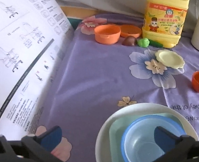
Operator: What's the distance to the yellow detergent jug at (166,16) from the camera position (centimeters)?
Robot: 42.6 cm.
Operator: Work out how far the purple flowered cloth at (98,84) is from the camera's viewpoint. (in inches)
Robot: 13.9 in.
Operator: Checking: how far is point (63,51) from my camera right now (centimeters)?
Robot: 51.2 cm.
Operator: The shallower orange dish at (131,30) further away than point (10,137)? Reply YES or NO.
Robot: YES.
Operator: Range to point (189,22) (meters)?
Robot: 0.532 m.
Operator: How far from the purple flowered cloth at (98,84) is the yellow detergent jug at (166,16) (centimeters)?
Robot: 33.0 cm.
